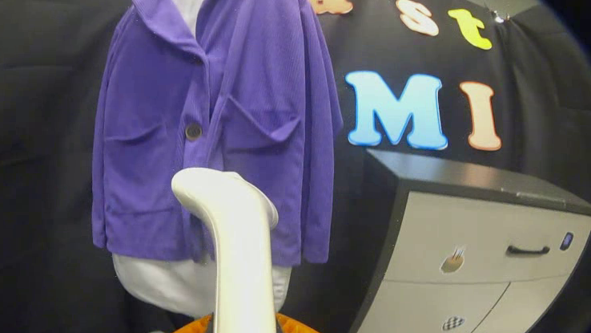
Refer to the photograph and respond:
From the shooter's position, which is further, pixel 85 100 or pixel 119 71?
pixel 85 100

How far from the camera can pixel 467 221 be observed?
0.947ft

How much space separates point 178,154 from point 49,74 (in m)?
0.745

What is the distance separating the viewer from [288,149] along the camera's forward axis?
319 millimetres

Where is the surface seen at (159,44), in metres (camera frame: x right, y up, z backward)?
(-0.184, 0.217, -0.312)

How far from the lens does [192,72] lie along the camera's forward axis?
1.036 feet

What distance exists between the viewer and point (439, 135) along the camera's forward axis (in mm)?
816

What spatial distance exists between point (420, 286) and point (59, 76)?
1.129 m

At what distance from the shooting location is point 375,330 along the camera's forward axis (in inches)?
13.82

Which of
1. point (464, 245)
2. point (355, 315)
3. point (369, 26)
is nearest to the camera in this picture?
point (464, 245)

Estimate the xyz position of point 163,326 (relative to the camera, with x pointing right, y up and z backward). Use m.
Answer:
(-0.620, -0.902, -0.941)

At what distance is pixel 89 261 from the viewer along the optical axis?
67.0cm

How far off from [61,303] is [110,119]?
0.843m

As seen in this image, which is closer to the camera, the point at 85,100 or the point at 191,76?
the point at 191,76

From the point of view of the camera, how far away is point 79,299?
59.3 cm

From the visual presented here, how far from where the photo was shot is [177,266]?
1.090 feet

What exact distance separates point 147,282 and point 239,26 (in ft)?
1.527

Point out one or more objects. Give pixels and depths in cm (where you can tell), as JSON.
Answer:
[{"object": "white garment", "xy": [178, 285], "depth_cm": 33.5}, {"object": "garment steamer", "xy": [238, 281]}, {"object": "grey cabinet", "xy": [466, 273]}, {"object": "purple jacket", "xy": [218, 120], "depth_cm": 30.4}]
